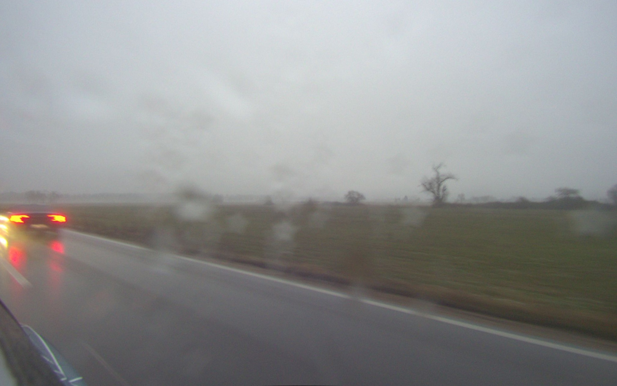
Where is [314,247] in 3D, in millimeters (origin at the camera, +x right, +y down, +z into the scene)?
(645, 3112, 18608)

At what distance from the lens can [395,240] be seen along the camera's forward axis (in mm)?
21026

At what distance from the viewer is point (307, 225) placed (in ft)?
116

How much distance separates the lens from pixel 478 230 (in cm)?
2860

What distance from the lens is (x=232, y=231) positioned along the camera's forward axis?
27.6 metres

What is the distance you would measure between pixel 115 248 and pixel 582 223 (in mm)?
44779

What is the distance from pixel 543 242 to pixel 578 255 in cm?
576

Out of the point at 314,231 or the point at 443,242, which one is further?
the point at 314,231

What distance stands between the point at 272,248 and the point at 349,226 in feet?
54.1

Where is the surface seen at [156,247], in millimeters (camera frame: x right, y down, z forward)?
(-5638, 2050, 12243)

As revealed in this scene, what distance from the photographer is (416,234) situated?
2573 centimetres

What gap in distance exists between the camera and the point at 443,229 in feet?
96.6

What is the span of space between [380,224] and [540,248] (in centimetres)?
1807

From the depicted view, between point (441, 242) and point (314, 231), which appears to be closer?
point (441, 242)

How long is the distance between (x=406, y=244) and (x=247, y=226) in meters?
18.7

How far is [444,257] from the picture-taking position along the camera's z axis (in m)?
15.2

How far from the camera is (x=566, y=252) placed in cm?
1610

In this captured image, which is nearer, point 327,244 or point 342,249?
point 342,249

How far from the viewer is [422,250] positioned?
657 inches

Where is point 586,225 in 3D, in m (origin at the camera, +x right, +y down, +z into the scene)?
(28.35, 3.31, 32.11)

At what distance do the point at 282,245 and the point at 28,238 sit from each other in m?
11.6

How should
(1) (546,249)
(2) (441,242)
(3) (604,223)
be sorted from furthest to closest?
(3) (604,223)
(2) (441,242)
(1) (546,249)

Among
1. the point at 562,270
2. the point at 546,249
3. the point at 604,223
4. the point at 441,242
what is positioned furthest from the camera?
the point at 604,223
